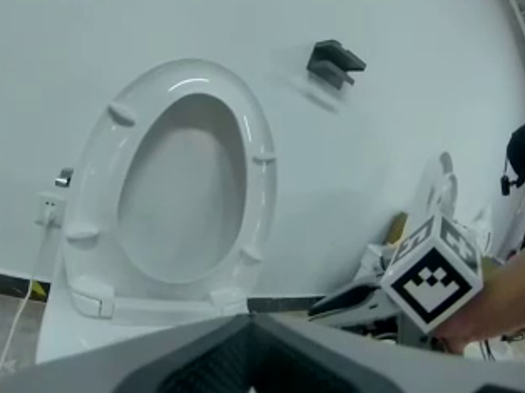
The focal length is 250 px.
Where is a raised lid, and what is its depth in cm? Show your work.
Position in the image: (186, 183)
Endpoints: (79, 167), (274, 201)
Span in pixels = sqrt((274 - 79)^2 + (201 - 167)^2) = 198 px
Physical span: about 33.6 cm
Depth = focal length * physical span / span in pixels = 250 * 33.6 / 198 = 42.4 cm
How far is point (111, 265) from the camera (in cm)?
35.7
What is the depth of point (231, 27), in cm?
65.8
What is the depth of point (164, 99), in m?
0.368
